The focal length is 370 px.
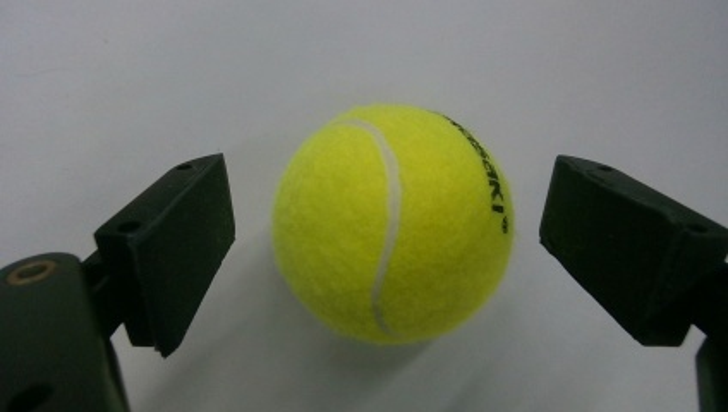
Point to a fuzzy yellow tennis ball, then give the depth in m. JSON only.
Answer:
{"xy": [394, 224], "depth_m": 0.077}

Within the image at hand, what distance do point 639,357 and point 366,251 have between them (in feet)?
0.425

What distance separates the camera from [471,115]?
0.157 metres

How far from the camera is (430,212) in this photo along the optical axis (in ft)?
0.256

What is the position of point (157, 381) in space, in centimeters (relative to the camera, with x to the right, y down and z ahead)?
(-6.5, 5.5, 11.7)

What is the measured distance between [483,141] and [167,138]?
12.4cm

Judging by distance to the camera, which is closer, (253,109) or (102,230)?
(102,230)

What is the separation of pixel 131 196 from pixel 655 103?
22.7cm

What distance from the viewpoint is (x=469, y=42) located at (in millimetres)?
167

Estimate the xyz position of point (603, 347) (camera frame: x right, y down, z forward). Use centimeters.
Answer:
(9.0, 5.3, 13.9)

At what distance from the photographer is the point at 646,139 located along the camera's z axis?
0.166 meters

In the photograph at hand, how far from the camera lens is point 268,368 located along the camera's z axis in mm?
122

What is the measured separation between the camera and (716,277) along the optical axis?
2.50 inches

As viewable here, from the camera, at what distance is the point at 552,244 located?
9.5 centimetres

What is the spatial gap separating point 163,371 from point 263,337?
3.2cm

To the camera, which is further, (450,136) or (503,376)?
(503,376)

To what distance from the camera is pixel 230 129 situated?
0.465ft

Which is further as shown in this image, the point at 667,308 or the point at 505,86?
the point at 505,86
